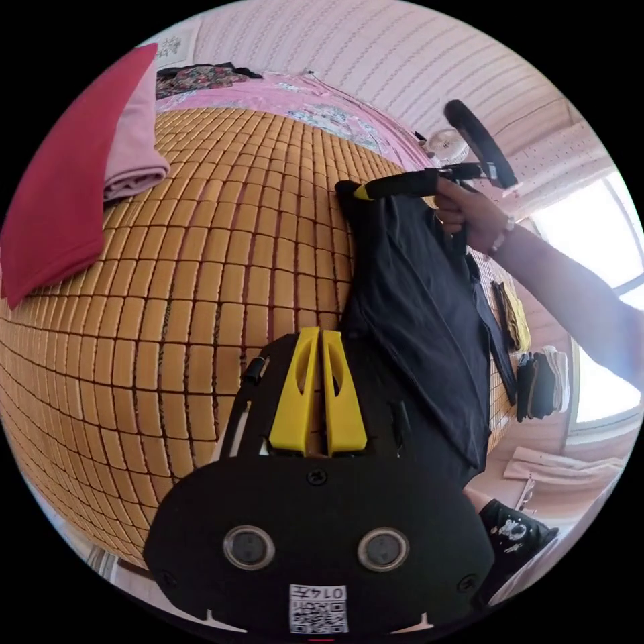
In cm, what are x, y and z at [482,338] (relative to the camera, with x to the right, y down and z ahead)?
(38.1, 2.4, 36.4)

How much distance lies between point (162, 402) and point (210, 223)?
18.0cm

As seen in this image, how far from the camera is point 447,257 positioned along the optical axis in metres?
0.355

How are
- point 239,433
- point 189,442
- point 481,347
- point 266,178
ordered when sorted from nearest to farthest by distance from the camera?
point 239,433 < point 189,442 < point 266,178 < point 481,347

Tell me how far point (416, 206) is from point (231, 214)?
0.382 meters

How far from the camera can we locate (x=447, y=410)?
250mm

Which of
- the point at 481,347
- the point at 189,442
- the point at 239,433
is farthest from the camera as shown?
the point at 481,347

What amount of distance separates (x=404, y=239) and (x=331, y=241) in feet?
0.513

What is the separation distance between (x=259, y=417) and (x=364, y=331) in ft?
0.498

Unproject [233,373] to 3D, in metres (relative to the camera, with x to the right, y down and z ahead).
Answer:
(-0.077, 0.038, 0.146)

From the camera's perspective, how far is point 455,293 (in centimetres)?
33.6

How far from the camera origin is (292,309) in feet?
0.603

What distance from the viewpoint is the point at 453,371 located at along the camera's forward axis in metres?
0.272

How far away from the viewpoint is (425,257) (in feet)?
1.030

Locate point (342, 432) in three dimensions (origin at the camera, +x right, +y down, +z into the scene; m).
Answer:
(0.006, 0.039, 0.064)

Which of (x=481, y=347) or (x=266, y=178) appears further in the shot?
(x=481, y=347)

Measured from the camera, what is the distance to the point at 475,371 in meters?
0.321

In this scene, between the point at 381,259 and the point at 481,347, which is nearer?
the point at 381,259

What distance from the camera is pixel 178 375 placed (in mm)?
126

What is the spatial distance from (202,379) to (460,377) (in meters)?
0.376

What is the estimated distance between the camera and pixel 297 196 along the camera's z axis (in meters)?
0.219

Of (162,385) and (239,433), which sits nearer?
(239,433)
